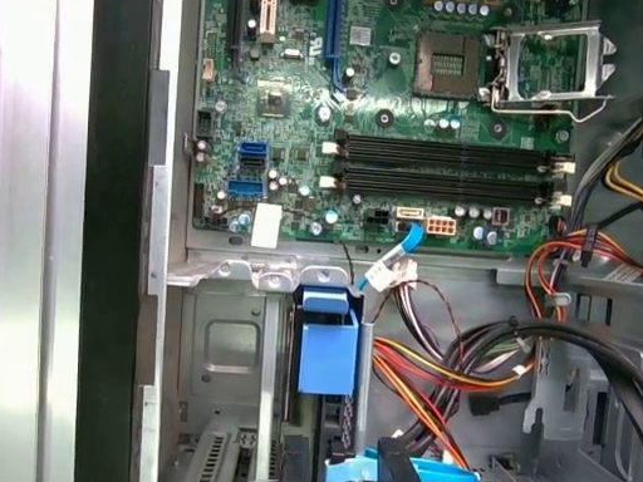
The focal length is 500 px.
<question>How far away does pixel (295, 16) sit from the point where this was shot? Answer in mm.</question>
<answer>323 mm</answer>
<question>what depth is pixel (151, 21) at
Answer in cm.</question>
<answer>16.3 cm</answer>
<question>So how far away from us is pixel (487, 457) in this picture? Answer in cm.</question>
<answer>34.8 cm</answer>
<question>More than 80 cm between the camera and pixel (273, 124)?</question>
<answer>No</answer>
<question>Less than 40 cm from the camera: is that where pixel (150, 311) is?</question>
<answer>Yes</answer>
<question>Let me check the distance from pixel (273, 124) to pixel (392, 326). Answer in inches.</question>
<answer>6.1 in</answer>
